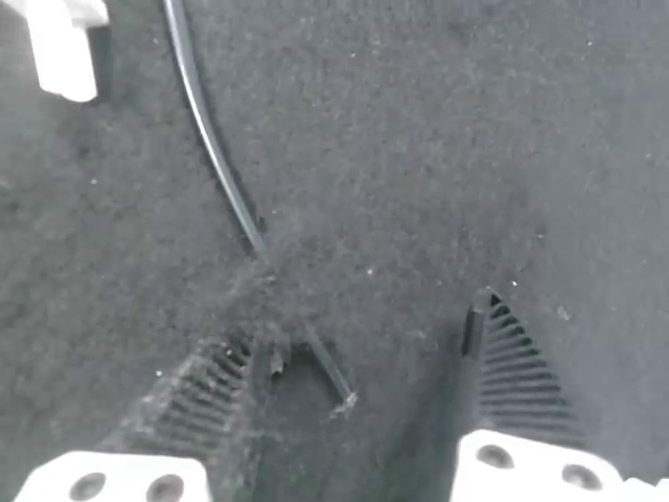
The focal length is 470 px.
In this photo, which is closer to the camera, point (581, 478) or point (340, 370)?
point (581, 478)

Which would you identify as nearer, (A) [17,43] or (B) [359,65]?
(A) [17,43]

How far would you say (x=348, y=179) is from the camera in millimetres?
121

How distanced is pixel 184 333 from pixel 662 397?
0.161m

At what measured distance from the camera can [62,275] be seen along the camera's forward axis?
0.101m

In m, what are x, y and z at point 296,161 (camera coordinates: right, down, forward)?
(-0.008, -0.020, 0.117)

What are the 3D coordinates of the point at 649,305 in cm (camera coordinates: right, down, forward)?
(10.7, 2.1, 15.8)

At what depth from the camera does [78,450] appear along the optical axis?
104 mm

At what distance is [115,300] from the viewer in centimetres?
10.5

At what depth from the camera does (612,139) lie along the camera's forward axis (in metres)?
0.149

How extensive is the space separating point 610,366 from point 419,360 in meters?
0.071

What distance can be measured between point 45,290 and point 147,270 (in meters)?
0.020

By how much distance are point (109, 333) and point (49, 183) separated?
0.112ft

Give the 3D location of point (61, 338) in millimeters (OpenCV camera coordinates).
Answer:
(-57, 20, 102)

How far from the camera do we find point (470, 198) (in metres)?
0.134

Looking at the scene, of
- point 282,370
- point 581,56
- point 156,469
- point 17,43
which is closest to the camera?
point 156,469

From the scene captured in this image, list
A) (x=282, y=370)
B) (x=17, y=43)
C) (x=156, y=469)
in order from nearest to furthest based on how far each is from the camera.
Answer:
(x=156, y=469)
(x=17, y=43)
(x=282, y=370)

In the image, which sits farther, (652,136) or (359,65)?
(652,136)

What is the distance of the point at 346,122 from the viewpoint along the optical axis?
0.396 ft

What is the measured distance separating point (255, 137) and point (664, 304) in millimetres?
146

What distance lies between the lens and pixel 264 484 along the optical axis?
0.118 metres

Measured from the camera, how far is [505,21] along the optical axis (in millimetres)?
135
